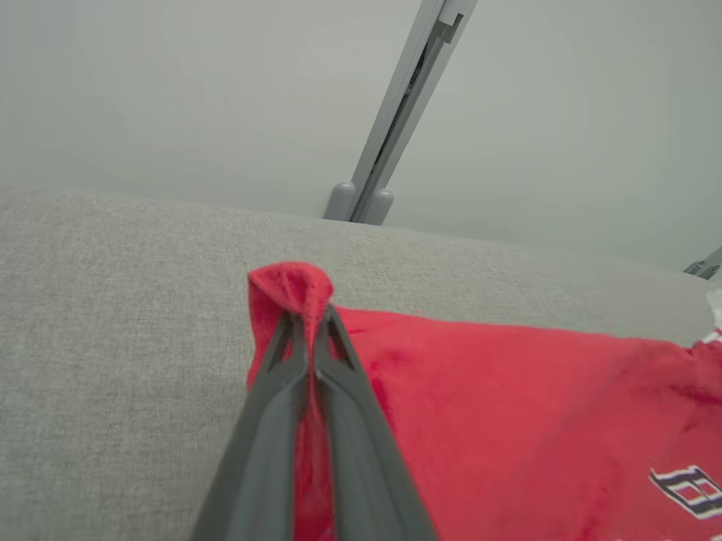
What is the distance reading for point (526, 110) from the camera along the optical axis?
63.7cm

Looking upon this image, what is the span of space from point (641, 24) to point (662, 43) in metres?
0.064

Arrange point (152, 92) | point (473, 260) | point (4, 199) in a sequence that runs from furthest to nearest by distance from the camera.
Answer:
point (152, 92) → point (473, 260) → point (4, 199)

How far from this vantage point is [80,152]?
0.493 metres

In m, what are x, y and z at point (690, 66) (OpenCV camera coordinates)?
(0.553, -0.343, 0.654)

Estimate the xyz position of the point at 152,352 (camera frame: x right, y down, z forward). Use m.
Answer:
(-0.099, 0.039, 0.163)

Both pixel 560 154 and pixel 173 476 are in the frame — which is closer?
pixel 173 476

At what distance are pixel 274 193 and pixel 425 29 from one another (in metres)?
0.327

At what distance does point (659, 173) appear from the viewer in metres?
0.820

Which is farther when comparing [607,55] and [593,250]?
[593,250]

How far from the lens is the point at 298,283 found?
0.100m

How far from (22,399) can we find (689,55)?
93.7 centimetres

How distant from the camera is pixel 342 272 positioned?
26.2cm

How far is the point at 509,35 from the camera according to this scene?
54.7 cm

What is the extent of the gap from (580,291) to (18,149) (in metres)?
0.728

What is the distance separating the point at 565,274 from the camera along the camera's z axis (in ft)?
1.267

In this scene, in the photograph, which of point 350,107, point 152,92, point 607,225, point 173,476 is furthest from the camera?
point 607,225

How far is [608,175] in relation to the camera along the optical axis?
0.787 meters

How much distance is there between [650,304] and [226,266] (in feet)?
1.430

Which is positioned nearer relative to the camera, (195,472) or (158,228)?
(195,472)

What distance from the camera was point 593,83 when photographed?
2.078ft

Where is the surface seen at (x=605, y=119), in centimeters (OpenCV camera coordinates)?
(42.9, -26.7, 68.9)

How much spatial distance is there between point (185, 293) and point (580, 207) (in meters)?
0.870
